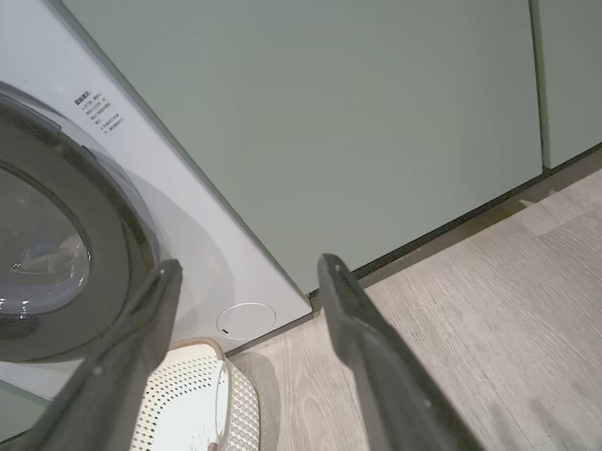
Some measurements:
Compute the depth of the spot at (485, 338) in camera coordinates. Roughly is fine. 0.54 m.
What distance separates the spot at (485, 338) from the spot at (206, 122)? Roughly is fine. 0.50 m.
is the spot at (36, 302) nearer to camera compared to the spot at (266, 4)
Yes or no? No.
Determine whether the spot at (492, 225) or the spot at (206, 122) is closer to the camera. The spot at (206, 122).
